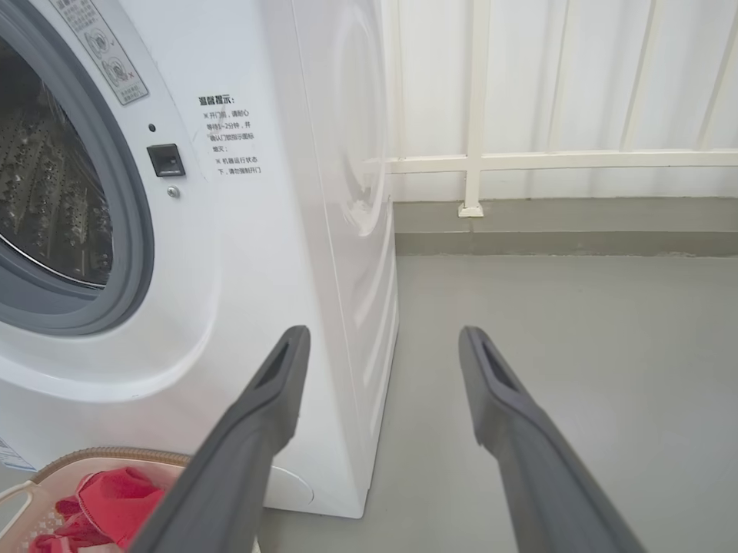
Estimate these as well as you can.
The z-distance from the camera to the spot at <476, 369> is 0.092m.
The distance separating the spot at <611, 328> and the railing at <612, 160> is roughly 0.544m.
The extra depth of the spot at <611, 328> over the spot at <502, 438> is 0.702m.
